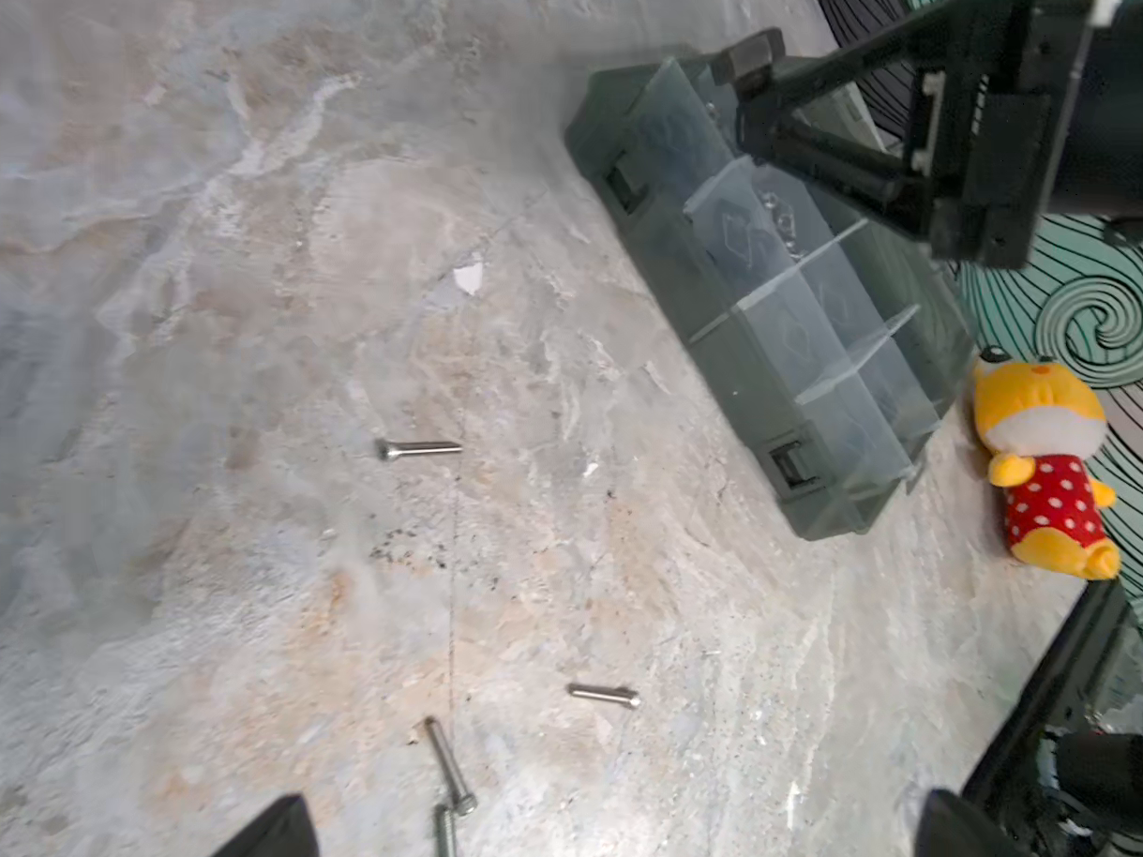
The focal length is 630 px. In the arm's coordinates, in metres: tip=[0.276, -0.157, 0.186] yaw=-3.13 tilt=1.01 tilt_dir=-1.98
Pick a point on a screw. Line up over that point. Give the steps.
Screw: at (434, 729)
Where the gripper would land: (360, 778)
Gap right in the image ≈ 0.025 m
Gap up in the image ≈ 0.017 m
Image right, in the arm's axes = (cos(yaw), sin(yaw)) = (cos(-3.13), sin(-3.13)) = (-1.000, -0.012)
Image up, in the arm's axes = (-sin(yaw), cos(yaw)) = (0.012, -1.000)
Move = gap right × image right + gap up × image up = 0.025 × (-1.000, -0.012) + 0.017 × (0.012, -1.000) = (-0.025, -0.017) m
Goal = tip + move = (0.276, -0.157) + (-0.025, -0.017) = (0.251, -0.174) m
Distance to move = √((-0.025)² + (-0.017)²) = 0.030 m
Already lined up (within 0.02 m)? 0.030 ≥ 0.02, so no
